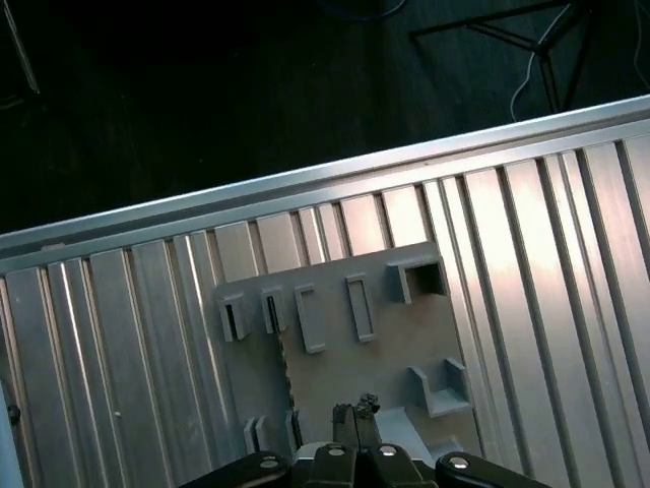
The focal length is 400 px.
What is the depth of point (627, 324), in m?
0.37
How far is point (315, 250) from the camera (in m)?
0.37
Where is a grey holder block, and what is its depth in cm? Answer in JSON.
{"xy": [358, 287], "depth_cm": 35.6}
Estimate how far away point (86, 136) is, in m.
1.14
